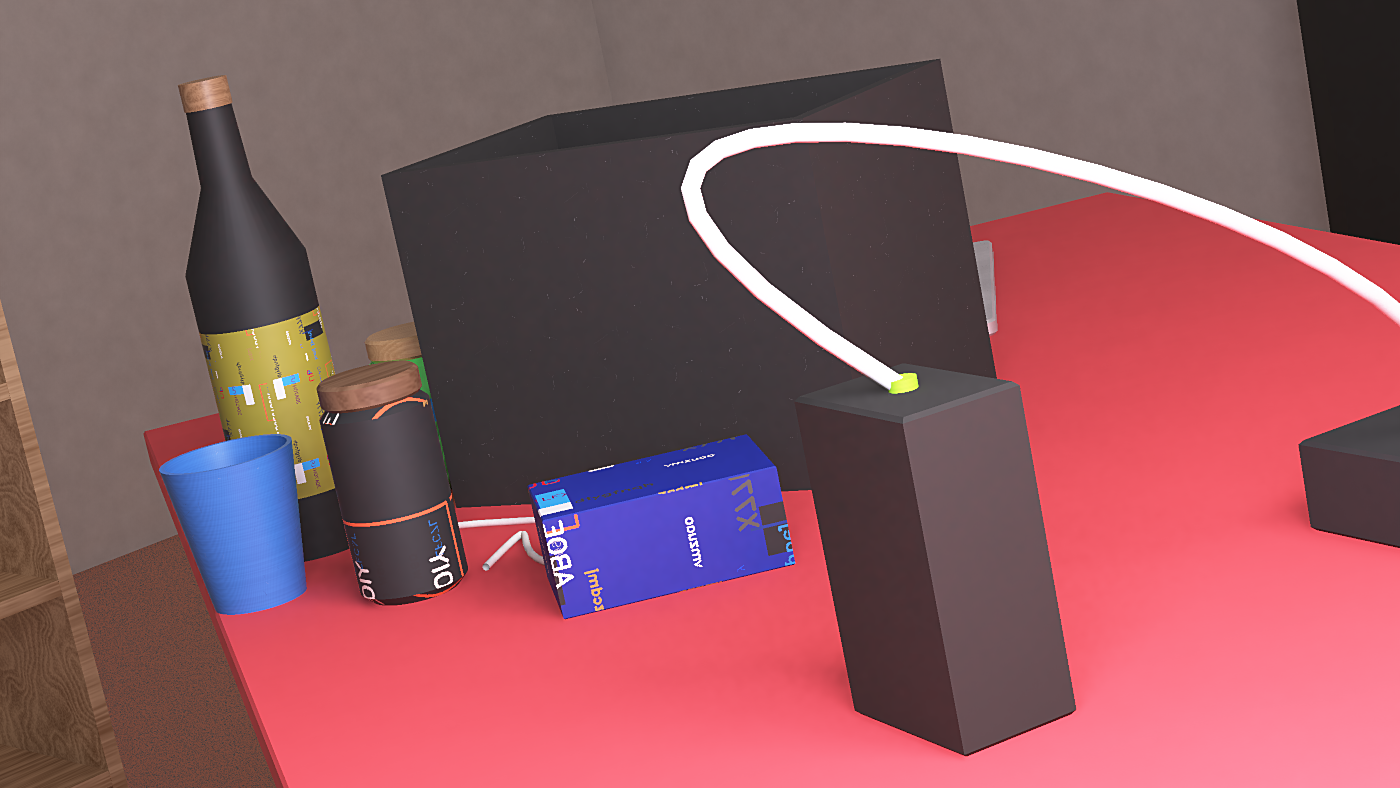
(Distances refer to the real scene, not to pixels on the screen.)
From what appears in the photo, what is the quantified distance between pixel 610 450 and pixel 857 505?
20.28 inches

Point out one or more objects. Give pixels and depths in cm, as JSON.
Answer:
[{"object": "jar", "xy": [391, 483], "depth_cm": 141.1}, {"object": "box", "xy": [661, 525], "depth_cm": 134.0}]

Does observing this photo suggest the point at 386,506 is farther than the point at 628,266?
No

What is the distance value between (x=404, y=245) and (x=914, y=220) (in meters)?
0.32

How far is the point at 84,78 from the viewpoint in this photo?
522.5 centimetres

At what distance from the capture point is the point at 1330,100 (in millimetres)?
4387

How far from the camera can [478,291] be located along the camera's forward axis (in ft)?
5.16

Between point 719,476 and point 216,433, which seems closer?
point 719,476

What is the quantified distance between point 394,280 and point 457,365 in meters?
4.22

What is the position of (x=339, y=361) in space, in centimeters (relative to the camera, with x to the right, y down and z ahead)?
(-81.0, -7.3, 568.0)

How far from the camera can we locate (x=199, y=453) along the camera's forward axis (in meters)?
1.52

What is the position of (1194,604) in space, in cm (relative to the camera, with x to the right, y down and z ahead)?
(22.9, 9.7, 116.8)

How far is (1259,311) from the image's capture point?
1722 mm

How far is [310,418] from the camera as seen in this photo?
1.56 m

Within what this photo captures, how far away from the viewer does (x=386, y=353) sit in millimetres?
1662

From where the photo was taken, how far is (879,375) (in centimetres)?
105.2

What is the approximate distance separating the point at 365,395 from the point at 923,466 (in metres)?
0.48

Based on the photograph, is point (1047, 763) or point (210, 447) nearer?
point (1047, 763)
